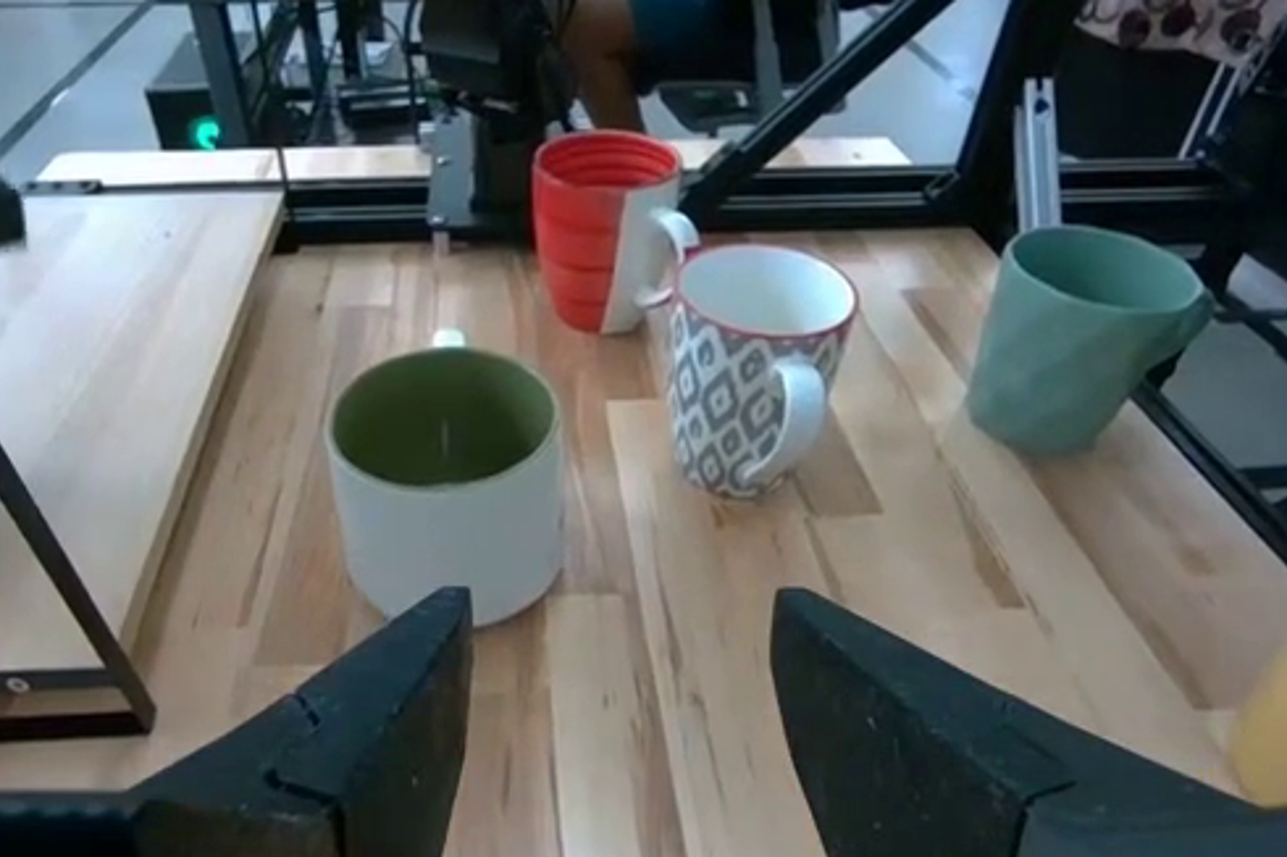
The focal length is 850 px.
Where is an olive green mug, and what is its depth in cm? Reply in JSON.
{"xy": [1096, 272], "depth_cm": 44.6}
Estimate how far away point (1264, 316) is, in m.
2.18
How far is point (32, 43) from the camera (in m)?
3.57
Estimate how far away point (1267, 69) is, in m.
0.63
